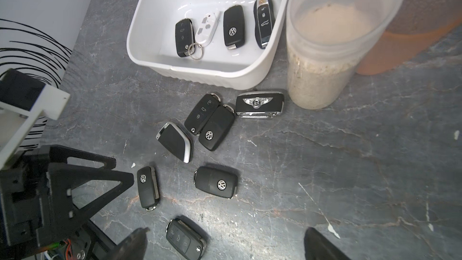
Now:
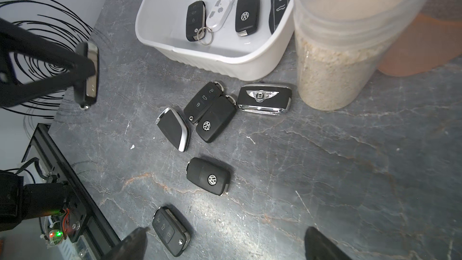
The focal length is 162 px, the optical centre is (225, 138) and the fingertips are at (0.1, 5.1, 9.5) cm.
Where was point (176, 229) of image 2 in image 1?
[191, 237]
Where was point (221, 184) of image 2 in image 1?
[230, 188]
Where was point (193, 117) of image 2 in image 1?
[195, 129]
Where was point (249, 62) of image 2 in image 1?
[245, 75]
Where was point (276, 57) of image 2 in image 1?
[267, 67]
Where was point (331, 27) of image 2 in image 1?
[321, 49]
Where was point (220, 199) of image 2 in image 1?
[230, 201]
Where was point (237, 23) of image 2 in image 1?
[226, 38]
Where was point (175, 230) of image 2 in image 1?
[191, 239]
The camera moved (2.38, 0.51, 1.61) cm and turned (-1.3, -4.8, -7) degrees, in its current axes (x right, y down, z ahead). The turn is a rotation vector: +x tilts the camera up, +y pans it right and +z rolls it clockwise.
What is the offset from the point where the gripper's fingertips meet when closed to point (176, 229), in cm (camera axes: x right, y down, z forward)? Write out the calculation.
Same point in image 1: (191, 237)
Lens distortion: small, but non-square pixels can throw off triangulation
Estimated depth ≈ 22.3 cm
Right of the camera ≈ -6.8 cm
Down from the camera ≈ 11.6 cm
Offset = (right, down, depth) − fingertips = (-6.8, 11.6, 22.3) − (0.1, 5.1, 9.5) = (-6.9, 6.5, 12.8) cm
Would closing now pinch that exact spot? no
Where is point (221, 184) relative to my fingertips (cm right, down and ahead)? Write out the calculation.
Same point in image 1: (230, 188)
Lens distortion: small
Without the rotation = (230, 188) rotated by (1.3, 4.8, 7) degrees = (238, 185)
Shift in x = 238 − 221 = 17 px
Pixels from centre = 238 − 225 = 13 px
Depth = (focal length × move right − pixels from centre × move ahead) ÷ shift = (162 × 2.38 − 13 × 1.61) ÷ 17 = (385.56 − 20.93) ÷ 17 = 364.63 ÷ 17 = 21.4 cm
Right of the camera ≈ -0.6 cm
Down from the camera ≈ 5.7 cm
Offset = (right, down, depth) − fingertips = (-0.6, 5.7, 21.4) − (0.1, 5.1, 9.5) = (-0.7, 0.6, 11.9) cm
Would closing now pinch that exact spot? no
